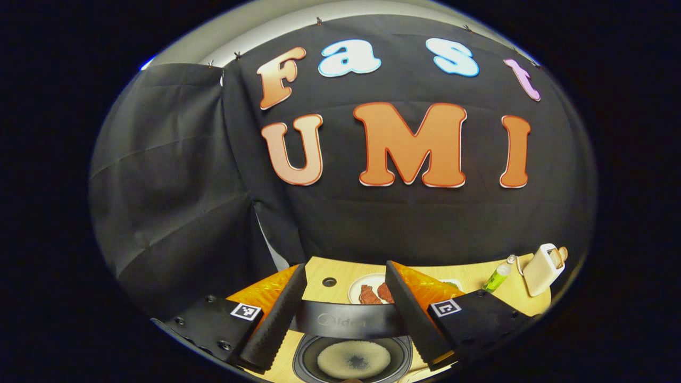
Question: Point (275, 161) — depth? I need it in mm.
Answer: 727mm

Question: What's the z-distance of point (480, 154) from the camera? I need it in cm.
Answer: 41.0cm

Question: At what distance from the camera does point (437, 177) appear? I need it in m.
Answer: 0.496m

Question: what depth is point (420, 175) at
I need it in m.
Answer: 0.519m

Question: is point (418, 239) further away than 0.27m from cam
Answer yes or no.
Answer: Yes

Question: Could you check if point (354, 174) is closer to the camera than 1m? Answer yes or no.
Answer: Yes

